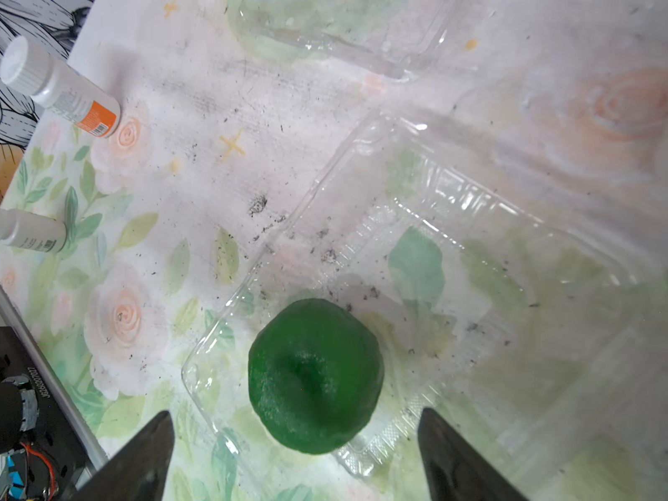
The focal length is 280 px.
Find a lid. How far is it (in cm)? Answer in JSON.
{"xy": [24, 72], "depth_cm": 22.6}
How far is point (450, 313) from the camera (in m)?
0.159
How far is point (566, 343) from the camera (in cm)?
13.8
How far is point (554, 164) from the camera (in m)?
0.150
